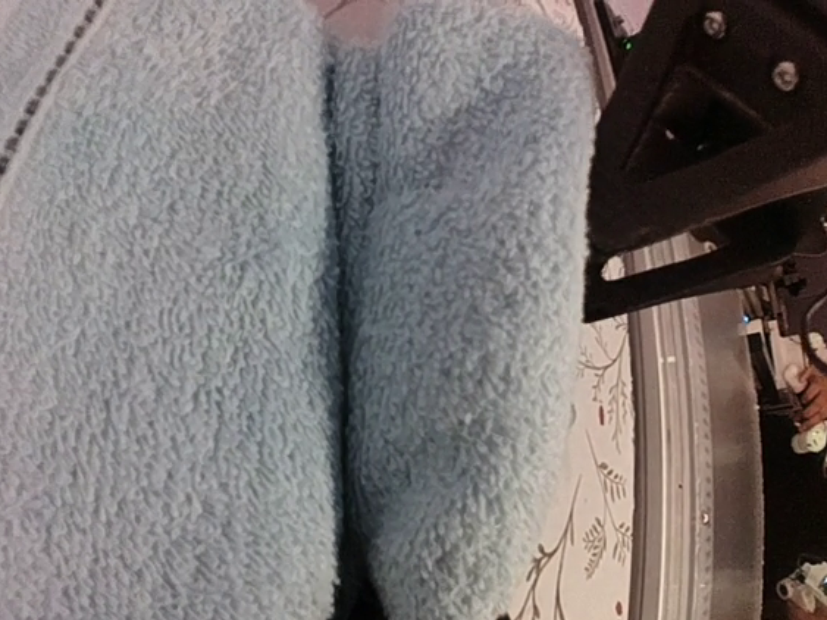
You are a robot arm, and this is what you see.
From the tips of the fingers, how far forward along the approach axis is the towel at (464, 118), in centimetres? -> Something like 2.5 cm.
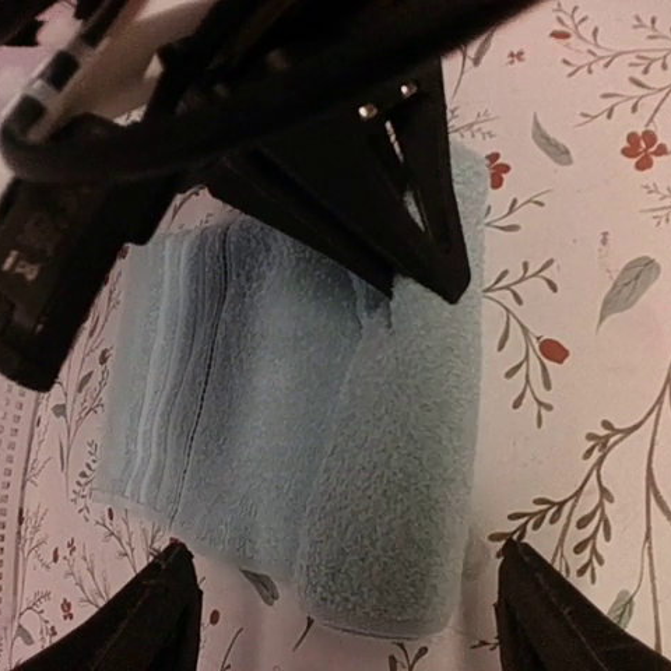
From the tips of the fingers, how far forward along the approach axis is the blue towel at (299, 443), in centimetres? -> Something like 7.9 cm.
